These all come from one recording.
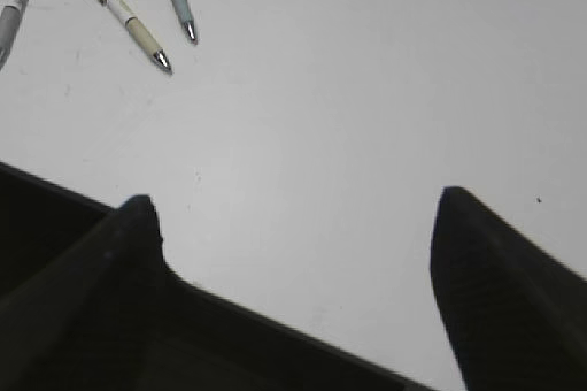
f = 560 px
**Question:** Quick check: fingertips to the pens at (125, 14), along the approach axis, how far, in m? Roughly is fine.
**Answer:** Looking down the gripper's axis, the fingertips are behind the pens at (125, 14) by 0.33 m.

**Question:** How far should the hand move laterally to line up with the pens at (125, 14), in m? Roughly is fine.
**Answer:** Lining my fingers up with the pens at (125, 14) takes a sideways move of 0.13 m left.

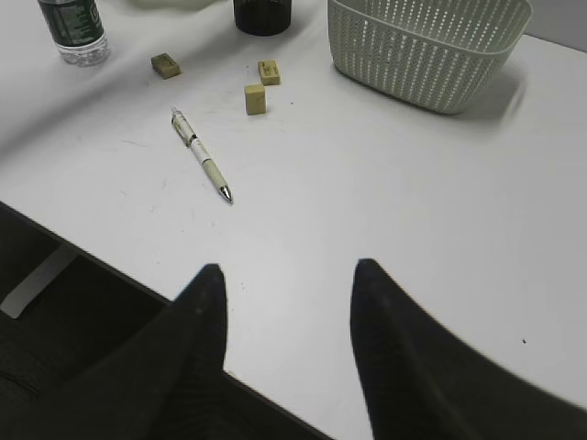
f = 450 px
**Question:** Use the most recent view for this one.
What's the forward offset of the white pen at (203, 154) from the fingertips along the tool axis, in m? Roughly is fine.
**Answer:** The gripper's remaining advance to be level with the white pen at (203, 154) is 0.33 m.

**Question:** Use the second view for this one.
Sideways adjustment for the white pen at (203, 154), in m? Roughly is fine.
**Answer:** Seen from the wrist camera, the white pen at (203, 154) is offset from the fingertips by 0.08 m left.

